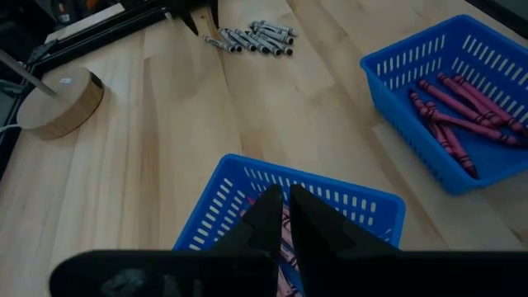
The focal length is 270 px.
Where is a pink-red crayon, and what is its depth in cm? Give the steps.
Pixel: (466, 111)
Endpoints: (418, 82), (493, 128)
Apparent size = √((493 − 418)² + (128 − 82)²) = 88 px
Real size ≈ 8.2 cm
Depth = focal length × real size / apparent size = 270 × 8.2 / 88 = 25.2 cm
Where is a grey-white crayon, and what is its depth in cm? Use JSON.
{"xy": [209, 40], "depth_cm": 45.0}
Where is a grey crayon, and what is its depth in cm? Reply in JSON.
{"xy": [239, 32], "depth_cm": 43.7}
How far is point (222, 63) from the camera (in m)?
0.41
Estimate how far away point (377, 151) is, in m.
0.27
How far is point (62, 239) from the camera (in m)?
0.32
